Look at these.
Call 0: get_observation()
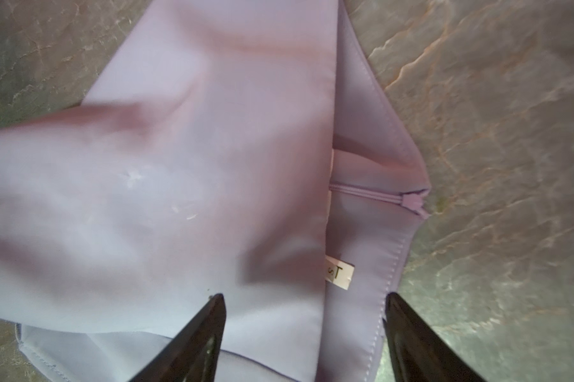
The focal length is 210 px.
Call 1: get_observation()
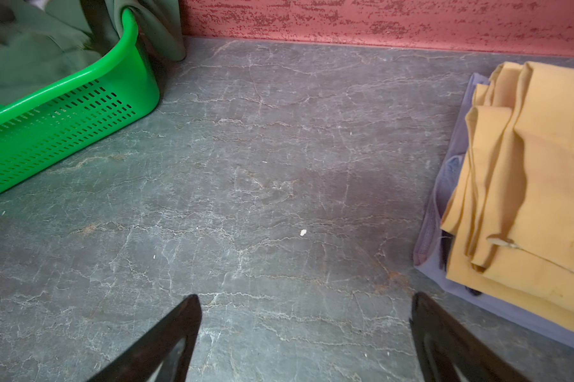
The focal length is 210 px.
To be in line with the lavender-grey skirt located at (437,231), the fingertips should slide 120 mm to the right.
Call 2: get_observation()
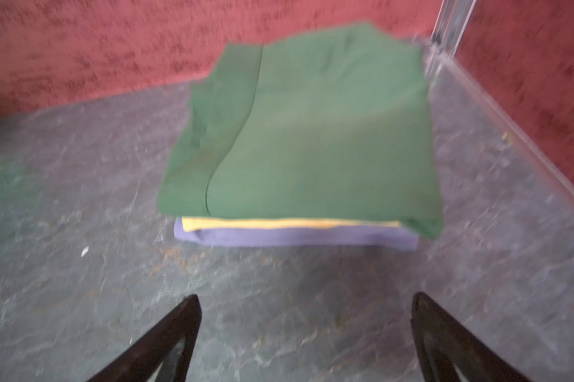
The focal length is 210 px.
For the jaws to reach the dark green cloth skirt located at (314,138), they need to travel 7 mm to the right, 47 mm up and 95 mm forward.
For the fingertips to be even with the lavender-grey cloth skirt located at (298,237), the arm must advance 83 mm.
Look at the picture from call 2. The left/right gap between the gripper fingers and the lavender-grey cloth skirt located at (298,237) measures 5 mm to the left.
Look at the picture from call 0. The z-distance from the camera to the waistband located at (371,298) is 136 mm.
